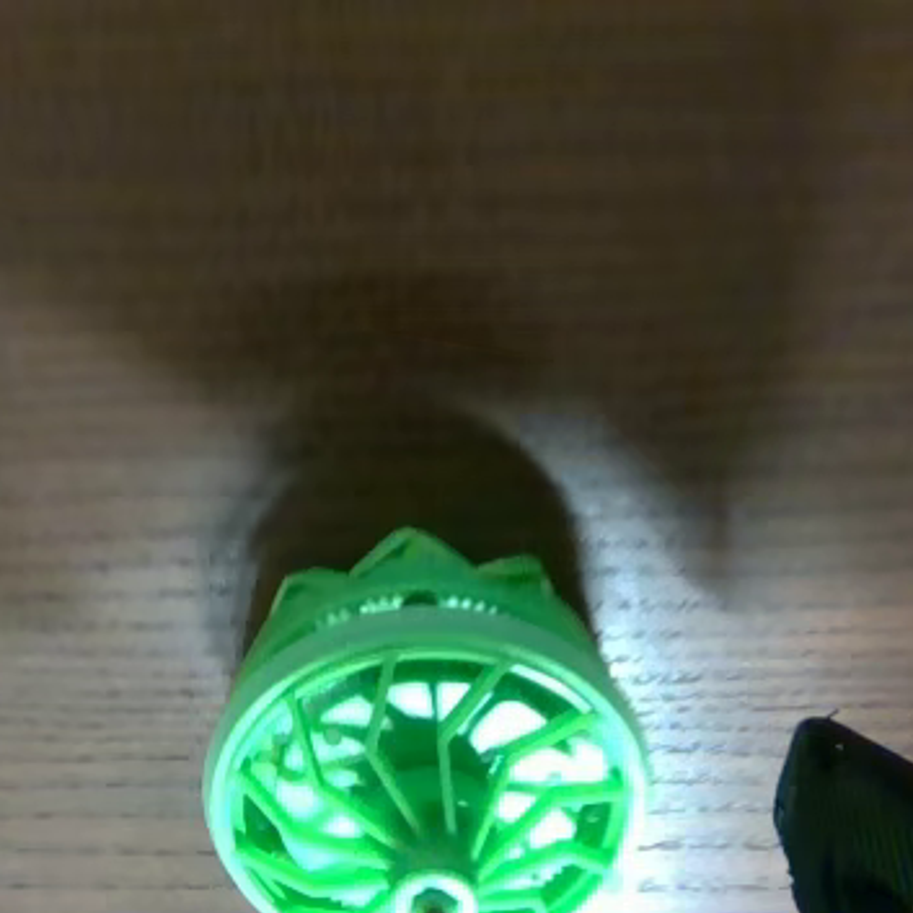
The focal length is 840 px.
What's the image-vertical offset of the green round toy from the gripper's line in the wrist camera? up 5 mm
